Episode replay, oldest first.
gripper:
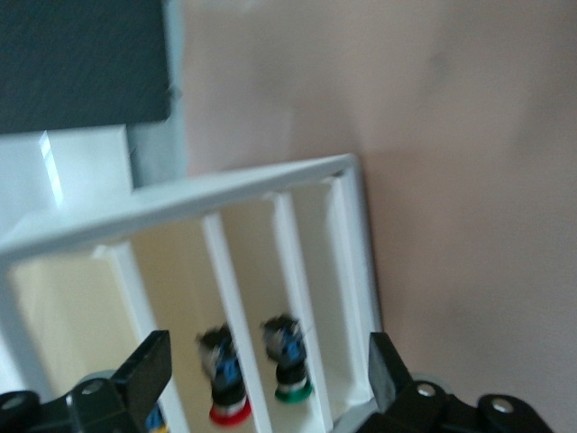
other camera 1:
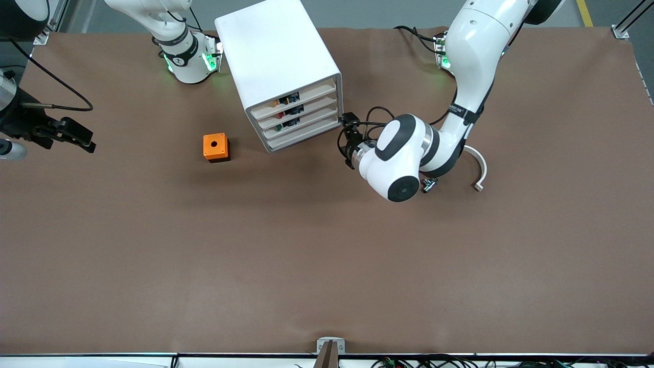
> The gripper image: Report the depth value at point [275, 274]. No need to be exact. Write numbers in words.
Thirty-three centimetres.
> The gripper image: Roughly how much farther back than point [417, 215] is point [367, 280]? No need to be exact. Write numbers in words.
Five centimetres.
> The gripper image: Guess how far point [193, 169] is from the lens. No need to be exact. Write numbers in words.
Seventy centimetres.
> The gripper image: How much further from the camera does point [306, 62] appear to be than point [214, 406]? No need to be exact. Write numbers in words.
Seven centimetres.
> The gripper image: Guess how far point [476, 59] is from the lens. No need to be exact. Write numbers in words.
Twenty-three centimetres.
